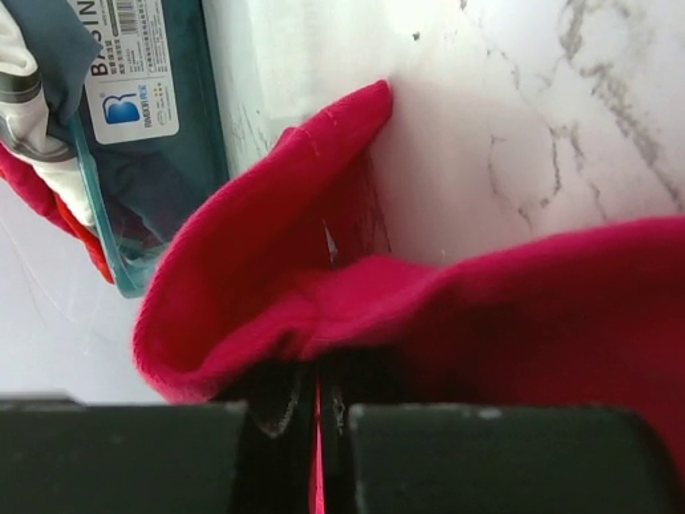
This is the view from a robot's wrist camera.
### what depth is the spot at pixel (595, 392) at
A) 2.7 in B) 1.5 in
A

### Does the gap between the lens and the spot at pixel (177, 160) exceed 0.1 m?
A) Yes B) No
A

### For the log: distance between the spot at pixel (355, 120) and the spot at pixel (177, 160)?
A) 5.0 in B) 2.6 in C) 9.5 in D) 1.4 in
C

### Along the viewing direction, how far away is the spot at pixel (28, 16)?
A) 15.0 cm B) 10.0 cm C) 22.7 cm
C

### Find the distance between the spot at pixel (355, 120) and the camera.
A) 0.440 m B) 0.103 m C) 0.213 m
B

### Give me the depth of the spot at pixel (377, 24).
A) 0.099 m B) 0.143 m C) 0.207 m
A

